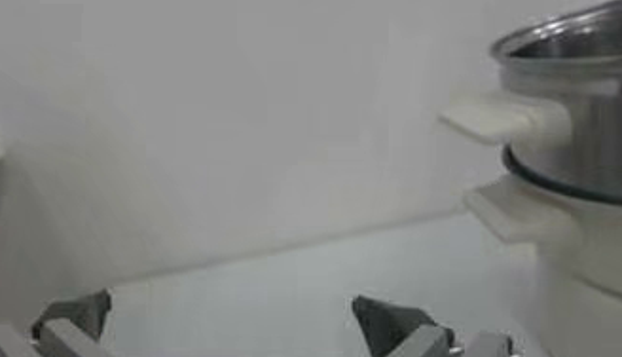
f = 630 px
### Pixel (433, 166) nearer to the lens than pixel (611, 263)? Return a boolean.
False

### please estimate depth for pixel (311, 337)
21.9 in.

### what is distance between pixel (91, 42) and pixel (427, 168)
16.1 in.

